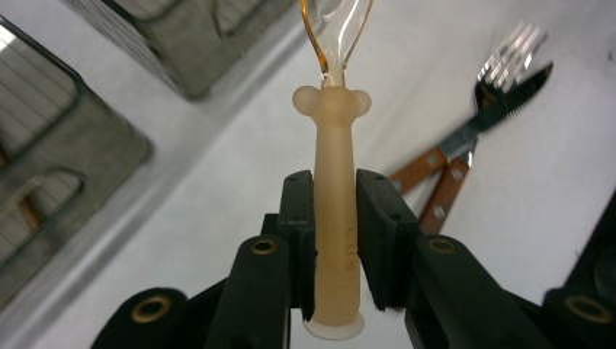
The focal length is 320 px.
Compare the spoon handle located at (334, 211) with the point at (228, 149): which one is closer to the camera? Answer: the spoon handle located at (334, 211)
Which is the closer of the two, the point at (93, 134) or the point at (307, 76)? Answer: the point at (93, 134)
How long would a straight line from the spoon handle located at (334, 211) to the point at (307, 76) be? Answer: roughly 5.7in
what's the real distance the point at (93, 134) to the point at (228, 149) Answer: roughly 2.9in
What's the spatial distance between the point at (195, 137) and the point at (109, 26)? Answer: roughly 2.9in
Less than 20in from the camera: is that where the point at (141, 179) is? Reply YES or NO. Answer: YES
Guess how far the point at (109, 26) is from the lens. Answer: roughly 6.6in
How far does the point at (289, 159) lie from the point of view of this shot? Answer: roughly 7.8in
